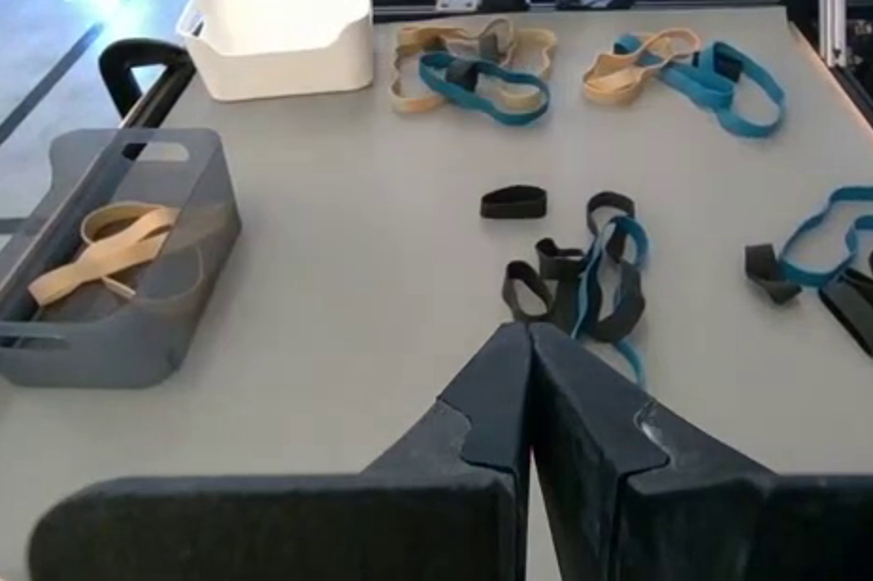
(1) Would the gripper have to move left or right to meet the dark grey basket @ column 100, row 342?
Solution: left
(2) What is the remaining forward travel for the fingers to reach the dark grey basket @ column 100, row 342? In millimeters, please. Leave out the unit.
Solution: 227
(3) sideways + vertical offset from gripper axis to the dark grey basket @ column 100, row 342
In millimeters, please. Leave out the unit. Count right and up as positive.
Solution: [-233, -123]
